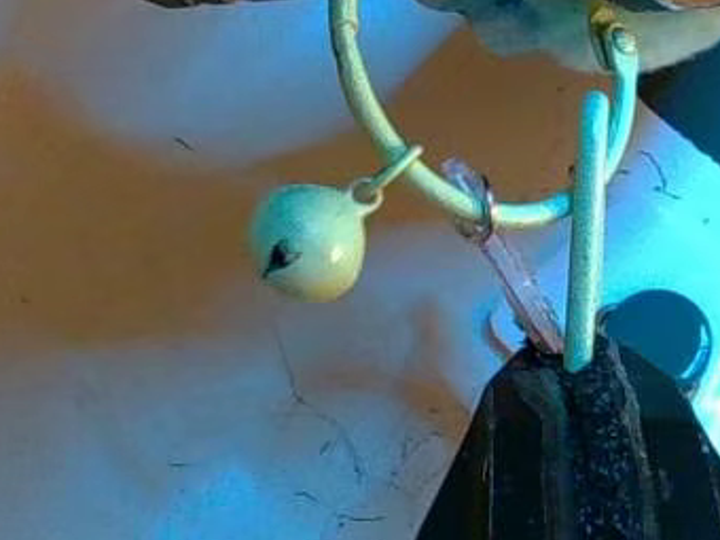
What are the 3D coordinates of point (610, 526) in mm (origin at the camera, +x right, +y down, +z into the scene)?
(21, 21, 69)

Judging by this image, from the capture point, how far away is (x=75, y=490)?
15.3cm

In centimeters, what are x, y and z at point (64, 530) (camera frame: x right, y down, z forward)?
(-4.8, 4.3, 15.0)

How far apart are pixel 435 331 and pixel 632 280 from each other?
0.035 meters

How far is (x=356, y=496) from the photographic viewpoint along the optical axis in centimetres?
14.0

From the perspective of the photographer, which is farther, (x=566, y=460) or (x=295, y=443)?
(x=295, y=443)

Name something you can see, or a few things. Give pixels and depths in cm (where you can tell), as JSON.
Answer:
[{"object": "small bell", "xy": [312, 242], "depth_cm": 9.0}, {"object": "pale green ring", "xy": [430, 79]}]

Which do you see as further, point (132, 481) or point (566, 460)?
point (132, 481)

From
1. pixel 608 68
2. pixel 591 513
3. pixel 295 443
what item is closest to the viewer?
pixel 591 513

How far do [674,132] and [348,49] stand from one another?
9.2cm

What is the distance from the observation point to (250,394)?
152 millimetres

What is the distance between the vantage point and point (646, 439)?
77 millimetres

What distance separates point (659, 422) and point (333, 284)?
0.037 metres

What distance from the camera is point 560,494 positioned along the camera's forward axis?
2.86 inches

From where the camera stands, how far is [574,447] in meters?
0.077

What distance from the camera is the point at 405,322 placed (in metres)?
0.150

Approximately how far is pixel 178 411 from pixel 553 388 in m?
0.087

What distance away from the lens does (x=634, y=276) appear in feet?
0.476
